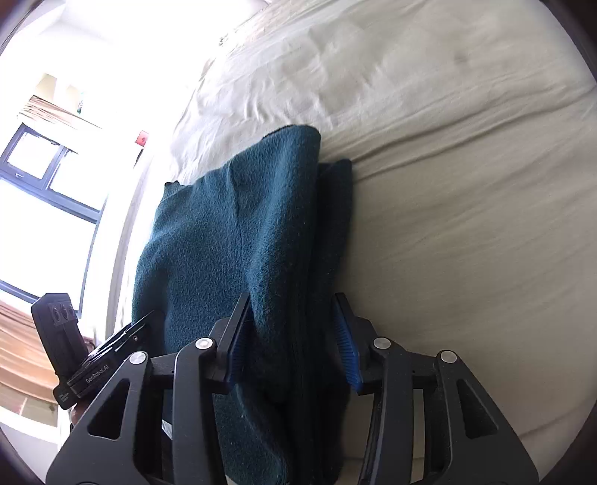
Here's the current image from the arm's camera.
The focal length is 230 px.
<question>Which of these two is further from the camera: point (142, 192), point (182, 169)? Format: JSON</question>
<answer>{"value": "point (142, 192)"}</answer>
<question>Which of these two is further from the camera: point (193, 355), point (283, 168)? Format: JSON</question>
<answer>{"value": "point (283, 168)"}</answer>
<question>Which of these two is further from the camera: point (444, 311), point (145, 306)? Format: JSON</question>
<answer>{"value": "point (145, 306)"}</answer>
